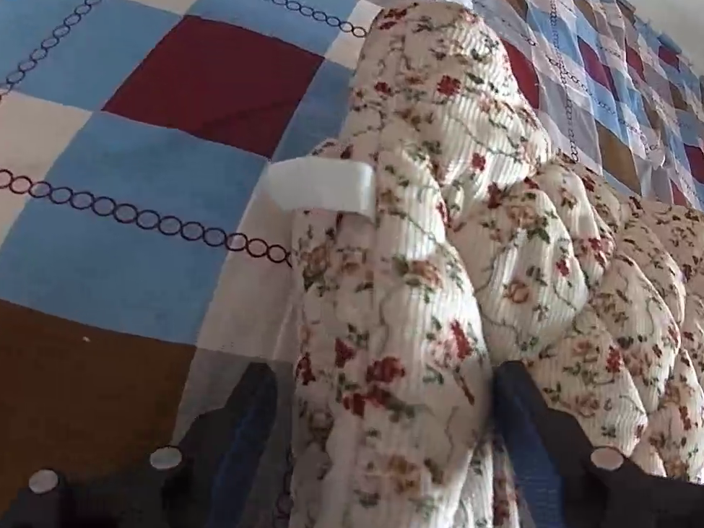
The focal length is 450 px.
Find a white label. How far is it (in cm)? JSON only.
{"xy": [320, 185], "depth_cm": 10.2}
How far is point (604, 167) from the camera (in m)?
0.354
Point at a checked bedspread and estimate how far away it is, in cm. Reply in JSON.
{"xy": [27, 120], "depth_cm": 11.8}
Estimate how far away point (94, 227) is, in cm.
12.4
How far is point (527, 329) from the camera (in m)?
0.117
